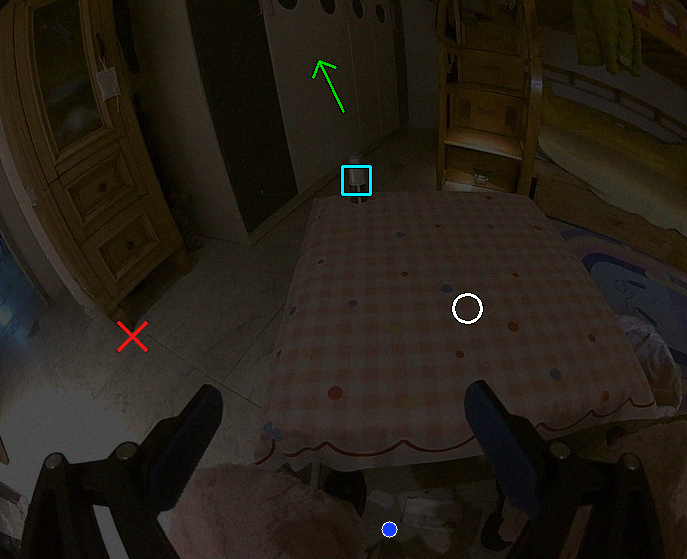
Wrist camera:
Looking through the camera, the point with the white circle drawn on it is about 13.5 in away.
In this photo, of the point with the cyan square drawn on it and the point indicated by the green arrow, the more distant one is the point indicated by the green arrow.
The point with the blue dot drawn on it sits 18.2 in from the camera.
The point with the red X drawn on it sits 38.2 in from the camera.
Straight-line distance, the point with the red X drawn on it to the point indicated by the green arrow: 61.8 in.
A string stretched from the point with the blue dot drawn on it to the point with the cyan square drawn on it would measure 27.9 in.
